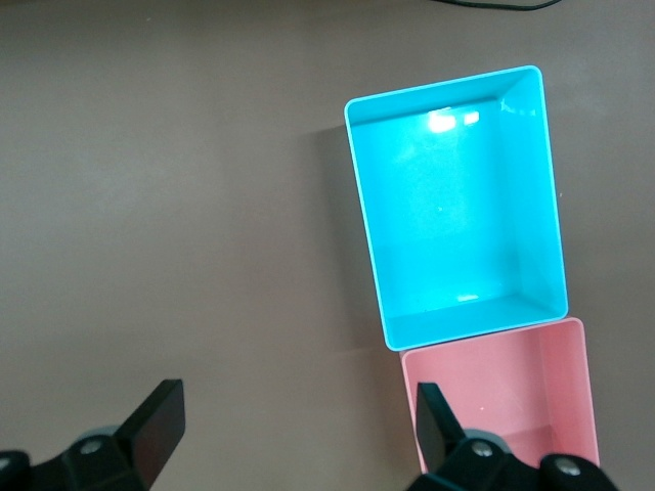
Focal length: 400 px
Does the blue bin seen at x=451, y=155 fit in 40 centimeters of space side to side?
yep
